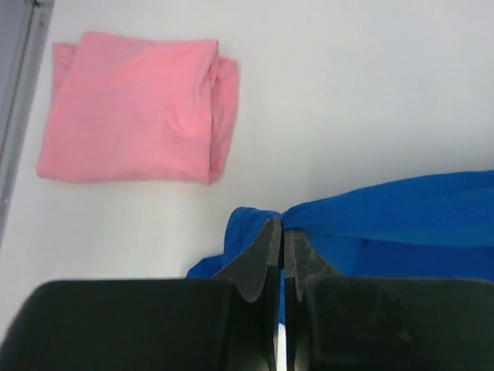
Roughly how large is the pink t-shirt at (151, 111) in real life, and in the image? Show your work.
Actual span ≈ 24.1 cm
Opposite edges: (52, 105), (234, 117)
Apparent span = sqrt((234 - 52)^2 + (117 - 105)^2) = 182 px
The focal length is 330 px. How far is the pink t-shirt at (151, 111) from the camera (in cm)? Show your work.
Distance from the camera = focal length * actual span / apparent span = 330 * 24.1 / 182 = 43.7 cm
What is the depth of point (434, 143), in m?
0.465
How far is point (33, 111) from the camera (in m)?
0.461
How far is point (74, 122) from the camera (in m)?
0.433
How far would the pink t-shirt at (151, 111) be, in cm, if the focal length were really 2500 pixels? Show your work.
Distance from the camera = focal length * actual span / apparent span = 2500 * 24.1 / 182 = 331.0 cm
